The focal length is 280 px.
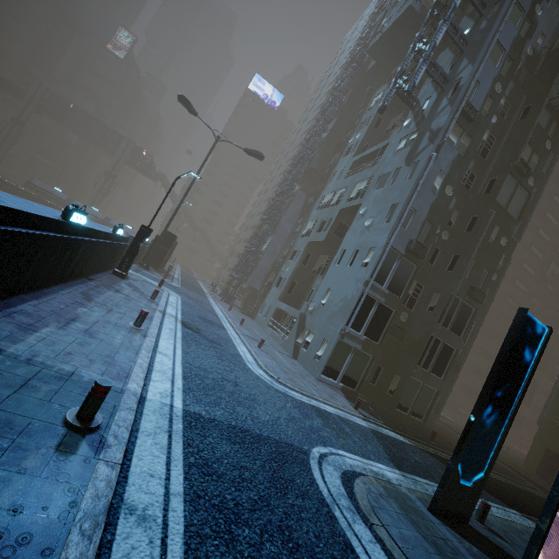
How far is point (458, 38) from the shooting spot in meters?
18.2

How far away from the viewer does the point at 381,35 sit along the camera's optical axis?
26.8 metres

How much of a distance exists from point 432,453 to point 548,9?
3136cm

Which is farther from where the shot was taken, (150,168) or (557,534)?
(150,168)

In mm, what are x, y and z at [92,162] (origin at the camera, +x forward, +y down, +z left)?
(69188, -28864, 46377)

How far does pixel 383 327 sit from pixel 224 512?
14.6 m

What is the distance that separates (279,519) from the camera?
4016 millimetres

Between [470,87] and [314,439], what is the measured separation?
2051 centimetres

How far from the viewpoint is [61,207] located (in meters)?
45.0

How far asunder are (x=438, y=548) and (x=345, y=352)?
10573 millimetres

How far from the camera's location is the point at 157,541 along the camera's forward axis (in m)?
2.86

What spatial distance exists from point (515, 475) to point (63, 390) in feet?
84.8

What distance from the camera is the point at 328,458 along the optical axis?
6738 millimetres

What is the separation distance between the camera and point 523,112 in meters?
19.8

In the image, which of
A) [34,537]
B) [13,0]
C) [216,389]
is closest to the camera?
[34,537]

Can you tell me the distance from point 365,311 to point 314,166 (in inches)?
842

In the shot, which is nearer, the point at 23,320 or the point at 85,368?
the point at 85,368

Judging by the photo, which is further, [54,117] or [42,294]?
[54,117]

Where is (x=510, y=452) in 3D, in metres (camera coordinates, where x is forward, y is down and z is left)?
(31.89, 19.78, -26.36)

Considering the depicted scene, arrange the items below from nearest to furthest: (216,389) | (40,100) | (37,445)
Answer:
(37,445), (216,389), (40,100)

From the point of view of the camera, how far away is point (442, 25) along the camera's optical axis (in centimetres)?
1753

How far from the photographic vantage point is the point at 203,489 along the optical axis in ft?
12.6

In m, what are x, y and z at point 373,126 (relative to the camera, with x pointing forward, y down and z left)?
(26.77, -14.68, -8.99)
